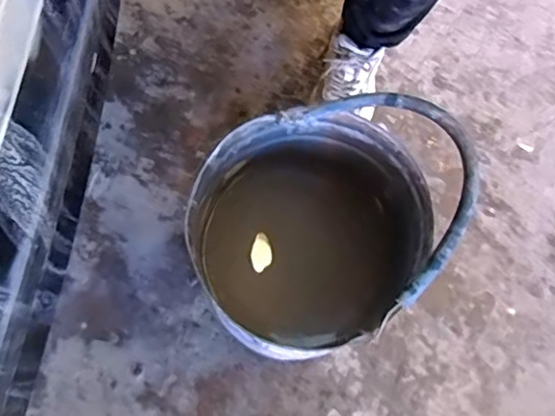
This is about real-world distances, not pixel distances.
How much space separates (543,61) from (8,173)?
1076 mm

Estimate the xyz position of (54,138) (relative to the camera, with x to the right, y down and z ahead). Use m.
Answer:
(-0.151, -0.048, 0.386)

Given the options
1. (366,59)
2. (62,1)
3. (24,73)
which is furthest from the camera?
(366,59)

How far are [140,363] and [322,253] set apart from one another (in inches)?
12.99

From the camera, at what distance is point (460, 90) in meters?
1.074

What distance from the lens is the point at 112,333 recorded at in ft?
2.972

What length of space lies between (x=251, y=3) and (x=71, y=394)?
29.89 inches

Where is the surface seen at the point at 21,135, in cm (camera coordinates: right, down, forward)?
(-15.2, -4.3, 33.8)

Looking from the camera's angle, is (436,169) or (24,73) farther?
(436,169)

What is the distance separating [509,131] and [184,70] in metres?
0.618

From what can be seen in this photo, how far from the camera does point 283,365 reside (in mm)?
904

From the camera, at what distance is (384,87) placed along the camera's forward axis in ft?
3.505

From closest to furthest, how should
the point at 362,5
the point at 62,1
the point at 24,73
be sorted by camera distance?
the point at 24,73 → the point at 62,1 → the point at 362,5

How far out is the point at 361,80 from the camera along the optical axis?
983 mm

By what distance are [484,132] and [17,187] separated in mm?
907

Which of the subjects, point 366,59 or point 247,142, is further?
point 366,59

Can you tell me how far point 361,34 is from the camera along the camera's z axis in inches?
35.32

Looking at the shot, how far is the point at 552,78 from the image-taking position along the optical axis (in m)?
1.102

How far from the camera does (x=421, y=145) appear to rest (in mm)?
1011

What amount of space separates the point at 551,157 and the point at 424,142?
24.7 centimetres

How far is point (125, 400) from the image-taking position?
2.878 feet

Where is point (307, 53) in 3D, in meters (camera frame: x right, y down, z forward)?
(0.058, -0.295, 1.074)
